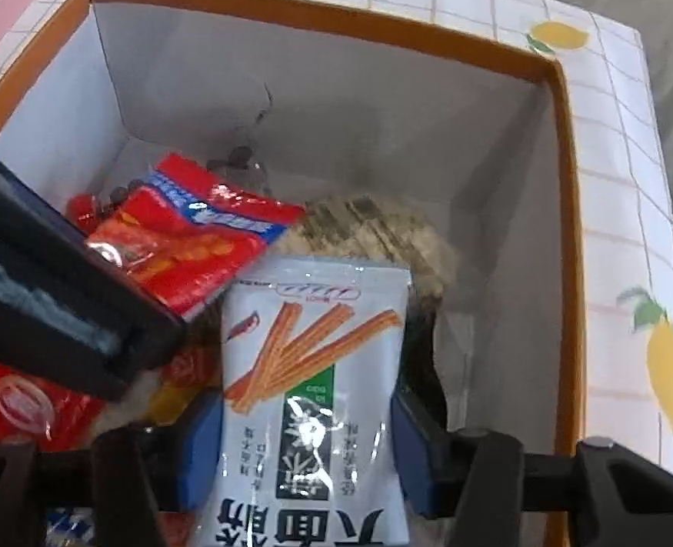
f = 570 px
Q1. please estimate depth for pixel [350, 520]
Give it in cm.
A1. 13cm

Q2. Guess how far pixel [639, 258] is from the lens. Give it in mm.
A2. 315mm

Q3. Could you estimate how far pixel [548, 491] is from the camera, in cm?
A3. 9cm

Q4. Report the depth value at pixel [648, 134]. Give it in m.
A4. 0.39m

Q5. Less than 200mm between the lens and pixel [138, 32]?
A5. No

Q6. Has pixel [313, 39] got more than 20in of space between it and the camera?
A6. No

